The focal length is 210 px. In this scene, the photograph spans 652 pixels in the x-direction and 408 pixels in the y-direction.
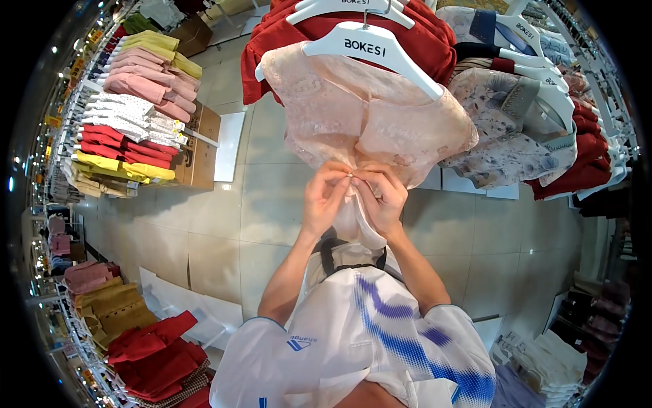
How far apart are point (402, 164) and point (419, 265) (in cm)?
19.5

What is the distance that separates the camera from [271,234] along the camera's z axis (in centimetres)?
150.5

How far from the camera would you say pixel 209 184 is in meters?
1.508

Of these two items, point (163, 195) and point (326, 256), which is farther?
point (163, 195)

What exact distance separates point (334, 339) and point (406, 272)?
20.1 cm

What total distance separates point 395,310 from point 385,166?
0.791 ft

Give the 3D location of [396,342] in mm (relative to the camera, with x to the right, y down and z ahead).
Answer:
(89, 183, 230)

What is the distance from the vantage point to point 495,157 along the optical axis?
0.492 m

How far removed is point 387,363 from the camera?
0.647 feet

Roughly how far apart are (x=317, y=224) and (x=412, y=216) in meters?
1.271

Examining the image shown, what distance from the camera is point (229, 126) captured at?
5.209 feet

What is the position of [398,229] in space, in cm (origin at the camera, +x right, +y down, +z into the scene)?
(12.2, 3.9, 35.6)

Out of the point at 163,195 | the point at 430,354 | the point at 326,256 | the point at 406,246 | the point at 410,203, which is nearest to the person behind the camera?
the point at 430,354

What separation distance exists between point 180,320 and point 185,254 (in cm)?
94.7

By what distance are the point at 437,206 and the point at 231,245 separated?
64.94 inches

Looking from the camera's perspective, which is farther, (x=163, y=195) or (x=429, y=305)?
(x=163, y=195)

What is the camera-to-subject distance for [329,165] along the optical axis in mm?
328

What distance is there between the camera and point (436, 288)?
365mm

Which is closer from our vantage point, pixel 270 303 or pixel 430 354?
pixel 430 354

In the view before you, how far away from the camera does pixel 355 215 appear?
36.8cm

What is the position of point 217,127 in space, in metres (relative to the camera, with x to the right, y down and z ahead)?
(-0.994, -0.703, 1.548)

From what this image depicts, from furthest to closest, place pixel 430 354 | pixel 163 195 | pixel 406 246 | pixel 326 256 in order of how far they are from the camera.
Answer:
pixel 163 195
pixel 326 256
pixel 406 246
pixel 430 354

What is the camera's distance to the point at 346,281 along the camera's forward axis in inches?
16.07
